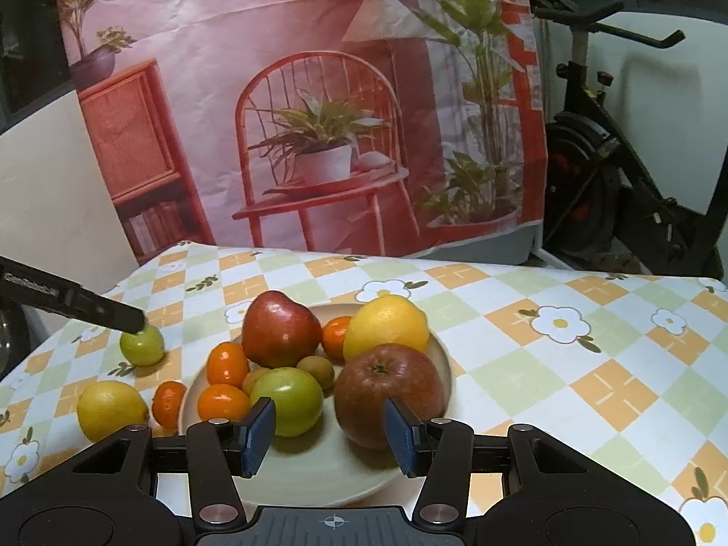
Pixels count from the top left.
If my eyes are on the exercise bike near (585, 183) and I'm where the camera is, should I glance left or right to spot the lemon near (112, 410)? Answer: Left
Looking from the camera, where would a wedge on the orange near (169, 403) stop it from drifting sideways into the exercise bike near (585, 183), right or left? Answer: Right
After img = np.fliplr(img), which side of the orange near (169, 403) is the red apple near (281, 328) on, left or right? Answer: Left
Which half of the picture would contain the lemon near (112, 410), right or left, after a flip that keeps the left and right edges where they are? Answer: Left
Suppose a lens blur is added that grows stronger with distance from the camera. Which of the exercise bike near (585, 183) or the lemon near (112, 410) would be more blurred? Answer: The exercise bike
